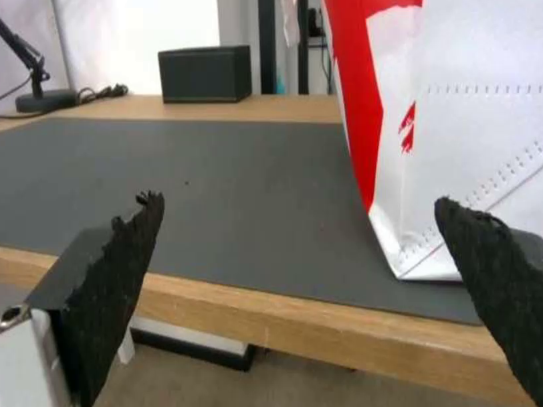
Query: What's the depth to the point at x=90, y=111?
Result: approx. 79.5 cm
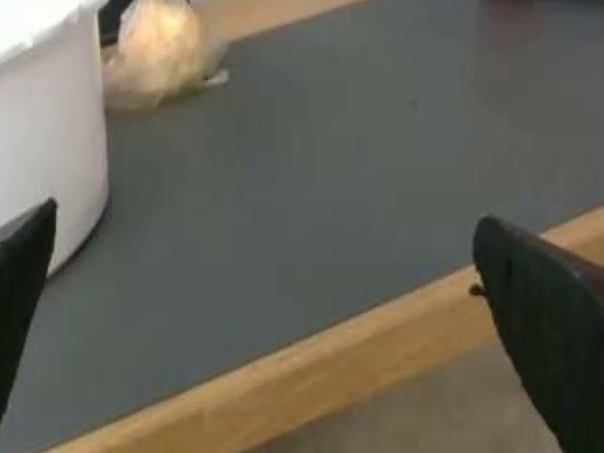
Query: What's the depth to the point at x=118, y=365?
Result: approx. 21.7 cm
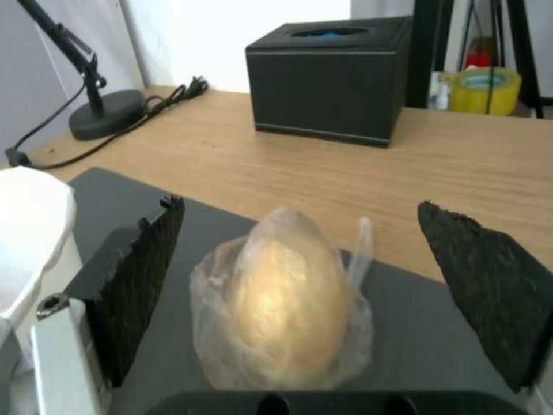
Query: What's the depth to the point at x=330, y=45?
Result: approx. 34.1 cm
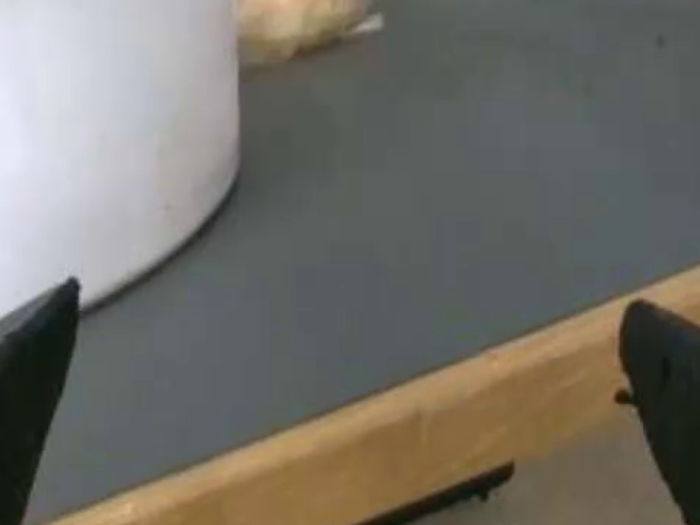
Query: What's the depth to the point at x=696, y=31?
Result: approx. 36.0 cm
